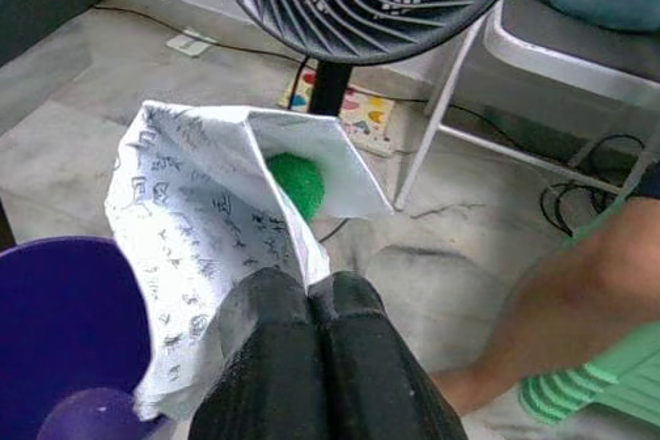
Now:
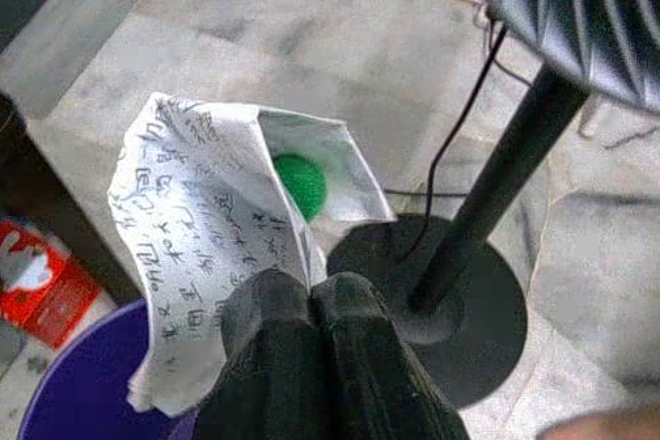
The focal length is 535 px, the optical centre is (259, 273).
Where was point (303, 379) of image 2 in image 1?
on the gripper
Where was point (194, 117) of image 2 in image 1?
moved
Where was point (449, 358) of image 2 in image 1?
hidden
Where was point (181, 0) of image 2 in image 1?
[93, 96]
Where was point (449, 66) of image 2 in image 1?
hidden
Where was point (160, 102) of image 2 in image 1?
moved
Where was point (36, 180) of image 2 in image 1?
out of view
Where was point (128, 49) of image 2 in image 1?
[45, 124]
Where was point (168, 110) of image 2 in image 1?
moved
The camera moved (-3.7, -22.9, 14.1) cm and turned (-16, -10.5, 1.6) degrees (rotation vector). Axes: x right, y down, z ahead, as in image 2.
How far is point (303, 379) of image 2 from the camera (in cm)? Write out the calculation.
Same point in image 1: it moves with the camera, so can't triangulate
Depth by eye ≈ 6.5 cm
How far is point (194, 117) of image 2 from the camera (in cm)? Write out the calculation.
Same point in image 1: it moved, so can't triangulate
Depth by eye ≈ 12.2 cm
